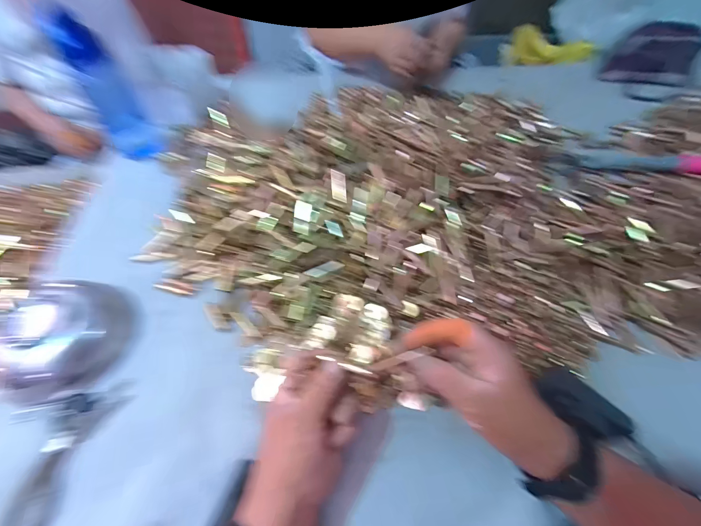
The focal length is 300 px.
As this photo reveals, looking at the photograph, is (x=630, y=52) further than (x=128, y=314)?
Yes

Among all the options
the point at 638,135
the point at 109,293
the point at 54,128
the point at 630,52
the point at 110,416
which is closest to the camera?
the point at 110,416

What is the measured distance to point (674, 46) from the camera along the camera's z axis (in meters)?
0.579

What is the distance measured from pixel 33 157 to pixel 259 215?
110.9cm

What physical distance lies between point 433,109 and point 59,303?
0.639 meters

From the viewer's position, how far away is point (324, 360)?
0.887 feet

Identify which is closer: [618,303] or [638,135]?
[618,303]

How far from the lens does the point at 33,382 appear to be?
32.0 centimetres

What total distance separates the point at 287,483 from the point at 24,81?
1285 mm

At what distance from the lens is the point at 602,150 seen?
57.5 cm

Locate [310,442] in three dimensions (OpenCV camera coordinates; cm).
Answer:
(-3.2, 14.3, 24.2)

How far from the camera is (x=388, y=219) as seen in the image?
1.318 ft

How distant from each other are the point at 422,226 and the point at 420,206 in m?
0.030

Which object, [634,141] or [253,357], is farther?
[634,141]

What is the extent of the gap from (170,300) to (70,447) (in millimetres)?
164

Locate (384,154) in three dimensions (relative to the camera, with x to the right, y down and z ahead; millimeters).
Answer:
(48, -154, 432)

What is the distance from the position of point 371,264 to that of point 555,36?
1508 millimetres

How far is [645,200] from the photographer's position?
0.436m

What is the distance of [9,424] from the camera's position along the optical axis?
296 millimetres

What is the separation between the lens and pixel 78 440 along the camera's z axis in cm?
29.5

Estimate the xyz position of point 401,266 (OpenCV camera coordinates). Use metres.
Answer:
(0.065, 0.004, 0.385)

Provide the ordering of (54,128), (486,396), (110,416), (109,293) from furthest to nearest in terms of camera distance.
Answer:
(54,128), (109,293), (110,416), (486,396)

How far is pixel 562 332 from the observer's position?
35.4 cm
